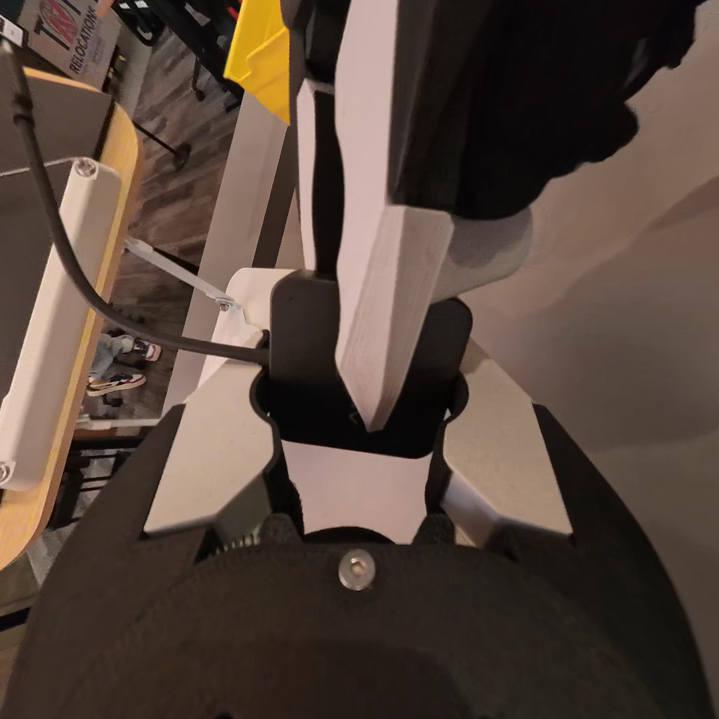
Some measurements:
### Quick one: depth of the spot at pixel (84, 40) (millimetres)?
3389

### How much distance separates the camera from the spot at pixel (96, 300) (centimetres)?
11.1

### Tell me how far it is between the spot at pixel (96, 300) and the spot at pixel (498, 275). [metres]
0.138

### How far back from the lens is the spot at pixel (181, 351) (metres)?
0.447

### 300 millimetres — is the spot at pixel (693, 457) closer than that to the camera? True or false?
true

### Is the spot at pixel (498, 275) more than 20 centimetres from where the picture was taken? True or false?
false

